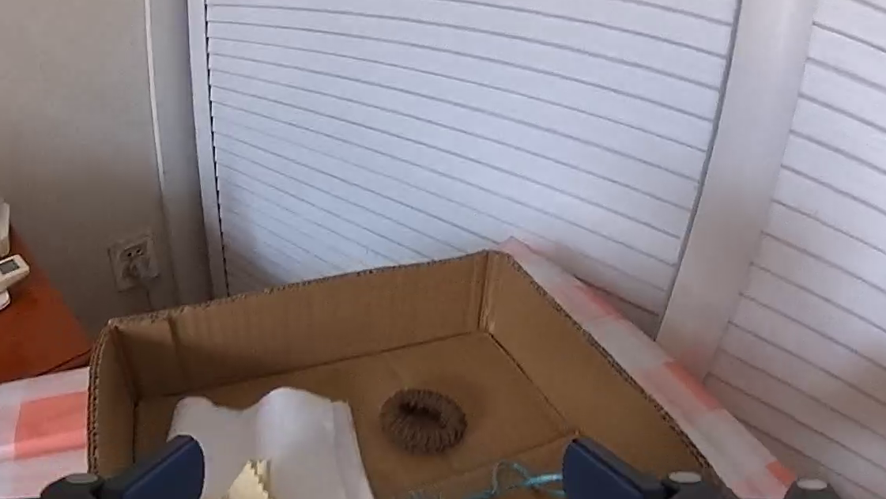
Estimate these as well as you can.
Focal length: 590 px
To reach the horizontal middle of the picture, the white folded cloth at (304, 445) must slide right.
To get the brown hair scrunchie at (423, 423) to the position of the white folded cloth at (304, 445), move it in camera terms 6 centimetres left, 1 centimetre down and 2 centimetres back.
